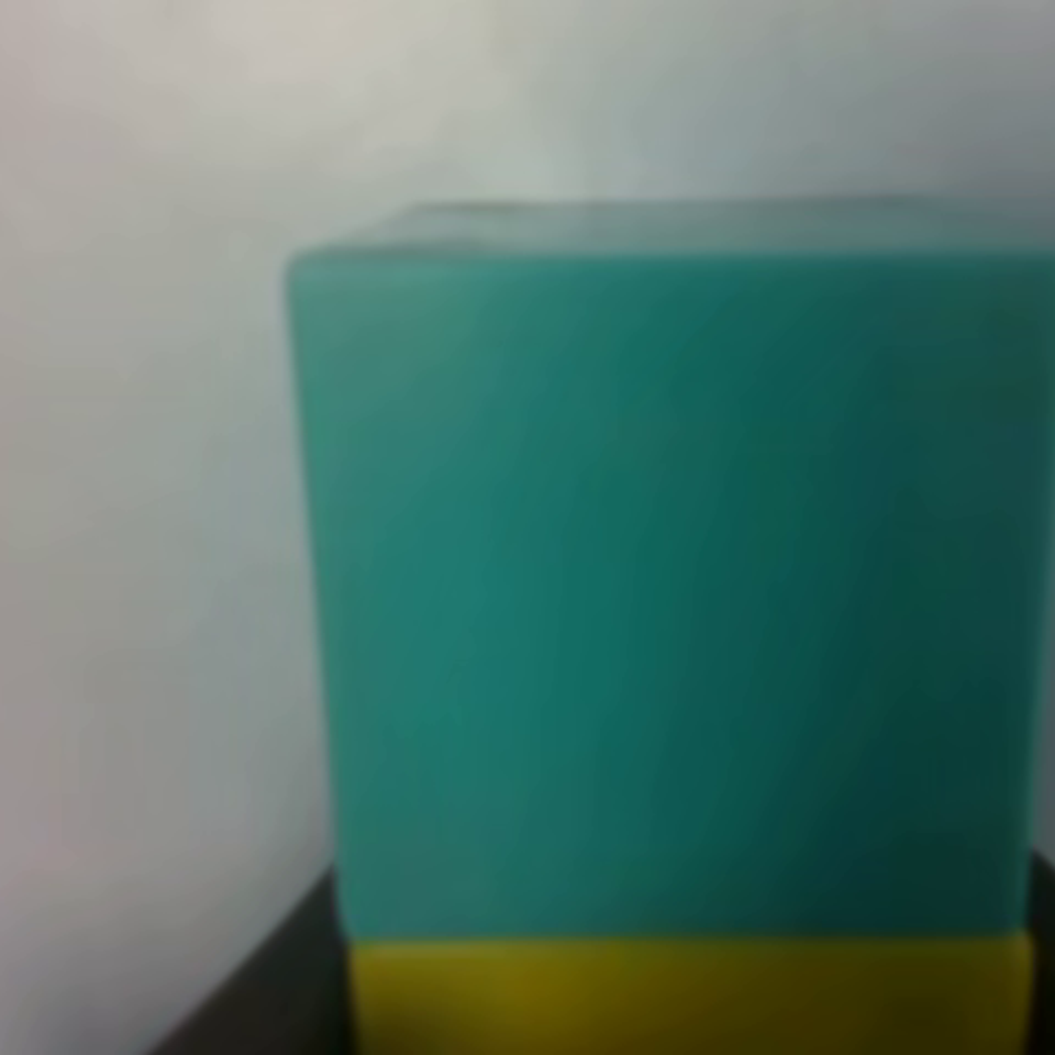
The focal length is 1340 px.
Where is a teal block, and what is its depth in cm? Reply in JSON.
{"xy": [678, 572], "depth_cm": 8.1}
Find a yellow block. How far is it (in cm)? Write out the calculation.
Location: (689, 996)
Endpoints: (352, 992), (1029, 992)
Span in the image = 1029 - 352 = 677 px
Real span: about 4.7 cm
Depth = focal length * real span / span in the image = 1340 * 4.7 / 677 = 9.3 cm
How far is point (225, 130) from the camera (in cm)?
9.9
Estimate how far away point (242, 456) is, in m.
0.107
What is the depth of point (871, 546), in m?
0.081
